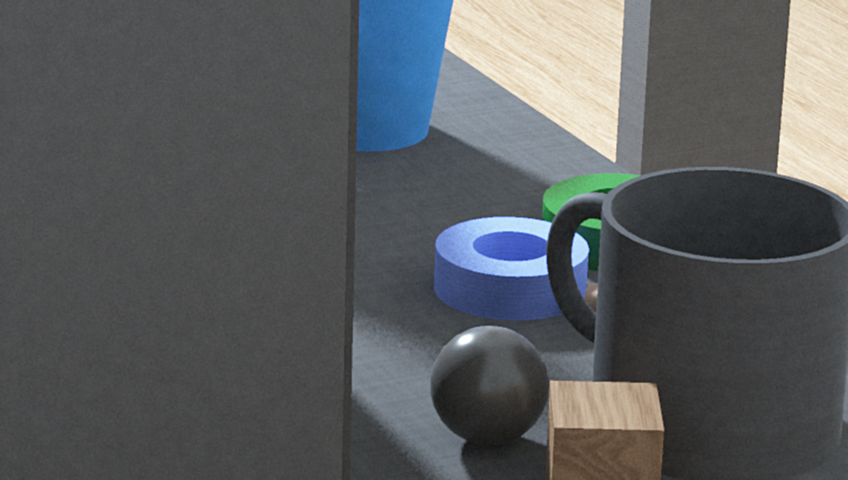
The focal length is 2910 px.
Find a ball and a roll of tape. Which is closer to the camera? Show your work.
Ball: at (489, 385), depth ~ 102.6 cm
Roll of tape: at (501, 268), depth ~ 115.4 cm
Compare the depths: 102.6 < 115.4
Closer: ball
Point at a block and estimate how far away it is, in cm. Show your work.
Pixel: (604, 431)
Edges: (548, 430), (663, 430)
Apparent size = 663 - 548 = 115 px
Real size ~ 3.9 cm
Depth = focal length * real size / apparent size = 2910 * 3.9 / 115 = 98.7 cm
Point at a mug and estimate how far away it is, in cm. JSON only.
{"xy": [719, 319], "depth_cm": 100.4}
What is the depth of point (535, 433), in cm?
106.1
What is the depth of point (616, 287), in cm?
102.7
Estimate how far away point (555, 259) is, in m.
1.097
